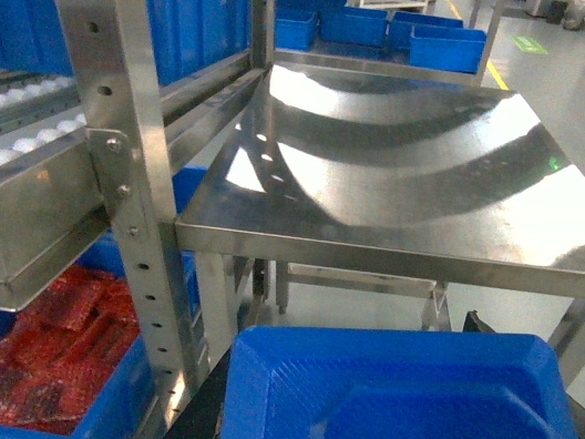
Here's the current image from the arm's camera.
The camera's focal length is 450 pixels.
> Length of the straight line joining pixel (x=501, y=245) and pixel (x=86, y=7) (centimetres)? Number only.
45.9
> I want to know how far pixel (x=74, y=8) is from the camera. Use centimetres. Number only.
34.8
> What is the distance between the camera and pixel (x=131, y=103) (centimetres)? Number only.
38.8
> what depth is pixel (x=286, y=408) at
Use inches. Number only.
2.3
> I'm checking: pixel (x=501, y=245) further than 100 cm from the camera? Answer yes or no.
No.
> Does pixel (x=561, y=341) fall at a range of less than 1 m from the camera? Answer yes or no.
Yes.
